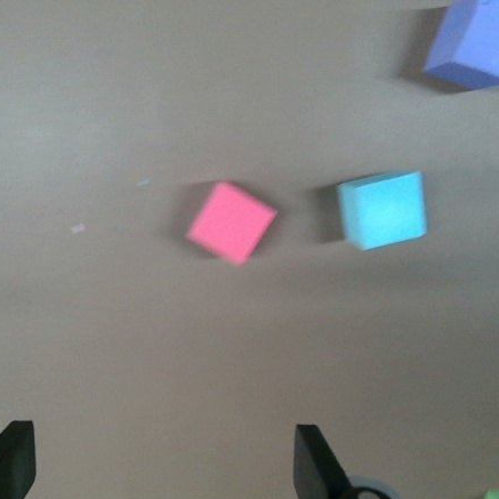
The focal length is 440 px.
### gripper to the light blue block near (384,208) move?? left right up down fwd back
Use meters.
0.193m to the right, 0.107m up, 0.268m forward.

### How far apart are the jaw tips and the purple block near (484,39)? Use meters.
0.431m.

